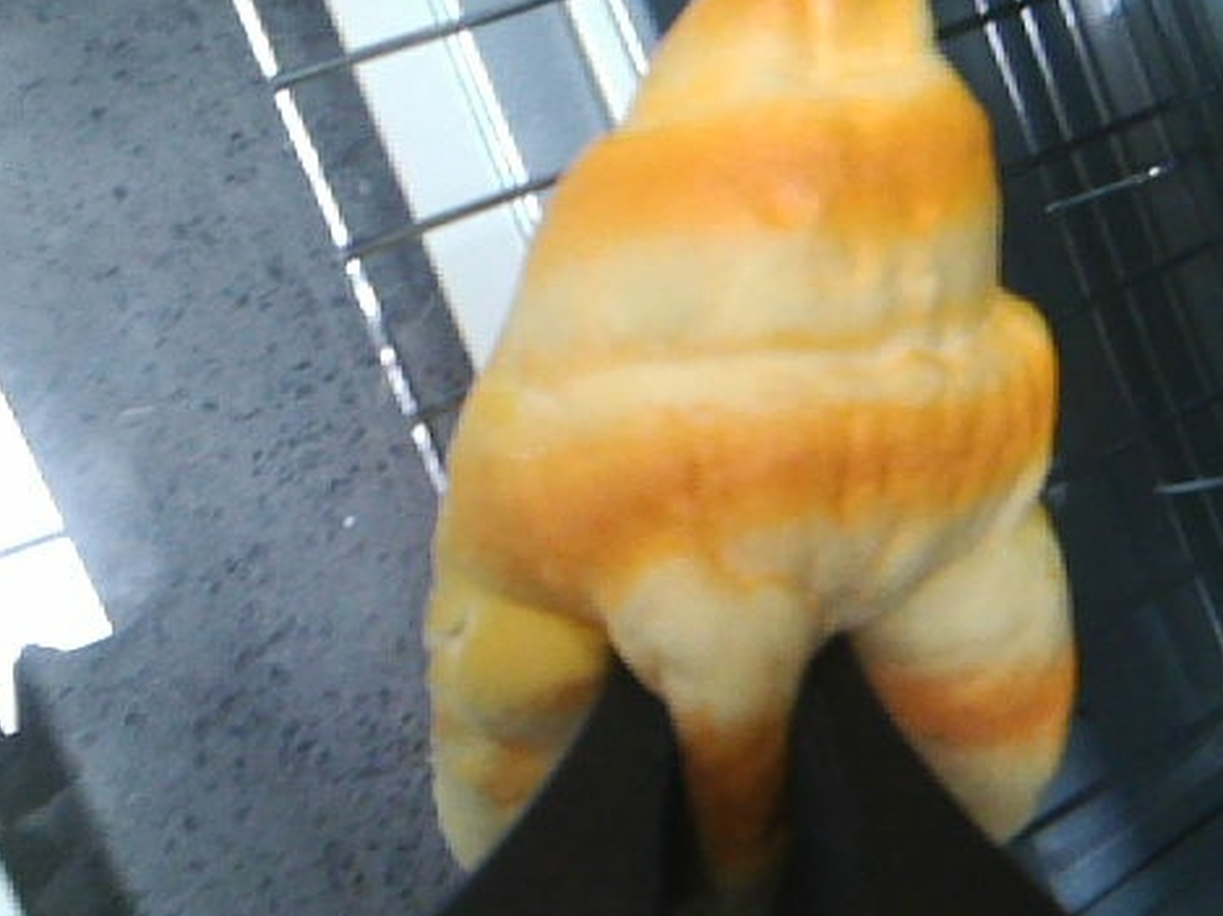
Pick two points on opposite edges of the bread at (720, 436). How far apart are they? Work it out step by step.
Actual span ≈ 5.7 cm
Edges: (452, 453), (1053, 417)
Apparent span = sqrt((1053 - 452)^2 + (453 - 417)^2) = 602 px
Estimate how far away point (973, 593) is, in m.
0.119
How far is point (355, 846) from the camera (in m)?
0.229
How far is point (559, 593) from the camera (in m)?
0.109
